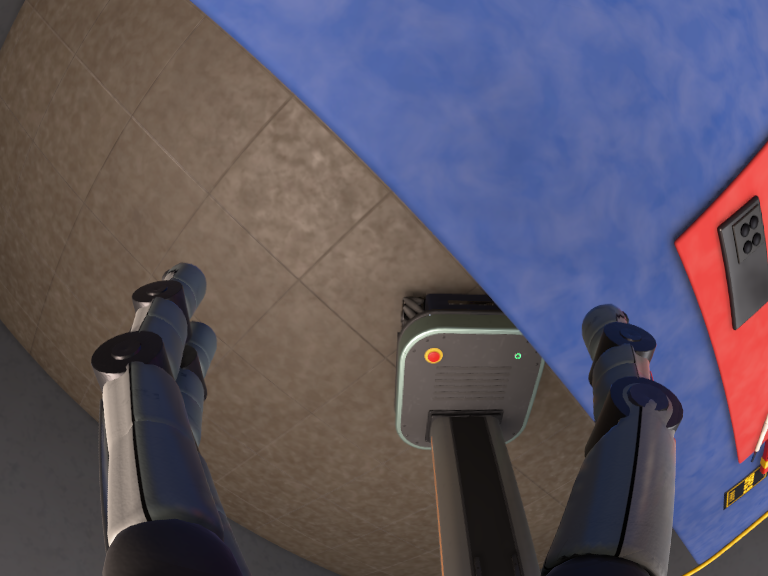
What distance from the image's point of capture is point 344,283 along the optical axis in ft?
3.974

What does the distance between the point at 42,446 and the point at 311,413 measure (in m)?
1.386

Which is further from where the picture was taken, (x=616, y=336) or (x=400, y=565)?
(x=400, y=565)

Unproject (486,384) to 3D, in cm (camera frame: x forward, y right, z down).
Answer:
(105.3, 29.2, 27.5)

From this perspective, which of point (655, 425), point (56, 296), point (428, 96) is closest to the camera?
point (655, 425)

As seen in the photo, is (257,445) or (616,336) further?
(257,445)

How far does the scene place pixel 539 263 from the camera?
12.80 inches

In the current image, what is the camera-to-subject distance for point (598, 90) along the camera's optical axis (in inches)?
10.25

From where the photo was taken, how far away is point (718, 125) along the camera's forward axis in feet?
0.845

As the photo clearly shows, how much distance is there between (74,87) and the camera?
93.2 centimetres

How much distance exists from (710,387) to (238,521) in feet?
7.463

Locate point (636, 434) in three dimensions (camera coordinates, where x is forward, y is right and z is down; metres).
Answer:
(0.062, 0.050, 0.029)

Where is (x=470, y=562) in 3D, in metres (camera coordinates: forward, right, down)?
(0.645, 0.178, 0.566)

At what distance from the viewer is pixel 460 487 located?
837mm

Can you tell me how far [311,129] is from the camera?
3.352ft

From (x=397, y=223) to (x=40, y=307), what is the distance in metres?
1.677

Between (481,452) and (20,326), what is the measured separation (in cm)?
218.1

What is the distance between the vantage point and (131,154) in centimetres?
104.3

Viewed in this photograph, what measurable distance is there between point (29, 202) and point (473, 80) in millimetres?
1767

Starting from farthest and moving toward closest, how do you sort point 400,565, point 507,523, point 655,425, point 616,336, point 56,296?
point 400,565 → point 56,296 → point 507,523 → point 616,336 → point 655,425

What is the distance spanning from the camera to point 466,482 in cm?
85.3

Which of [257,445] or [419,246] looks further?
[257,445]

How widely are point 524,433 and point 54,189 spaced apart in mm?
2146
